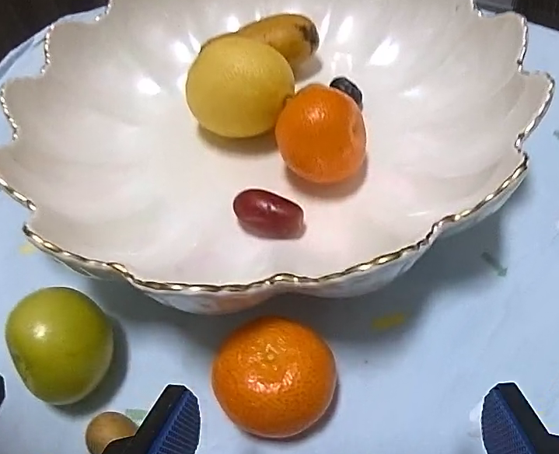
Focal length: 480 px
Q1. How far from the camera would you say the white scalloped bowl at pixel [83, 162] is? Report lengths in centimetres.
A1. 25.0 cm

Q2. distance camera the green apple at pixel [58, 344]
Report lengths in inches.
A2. 6.5 in

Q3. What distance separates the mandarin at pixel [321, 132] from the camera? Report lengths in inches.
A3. 8.4 in

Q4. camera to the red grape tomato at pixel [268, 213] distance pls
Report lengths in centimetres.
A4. 21.3 cm

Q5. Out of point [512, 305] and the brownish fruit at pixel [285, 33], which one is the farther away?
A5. The brownish fruit at pixel [285, 33]

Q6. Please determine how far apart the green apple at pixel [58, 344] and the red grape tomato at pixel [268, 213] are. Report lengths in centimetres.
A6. 10.5 cm

